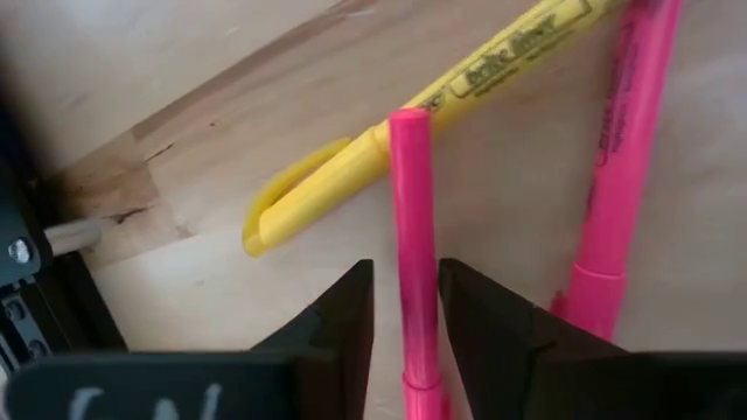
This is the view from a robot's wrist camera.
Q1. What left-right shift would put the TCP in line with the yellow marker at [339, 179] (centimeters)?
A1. 2.0 centimeters to the left

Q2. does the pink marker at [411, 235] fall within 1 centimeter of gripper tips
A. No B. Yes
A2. A

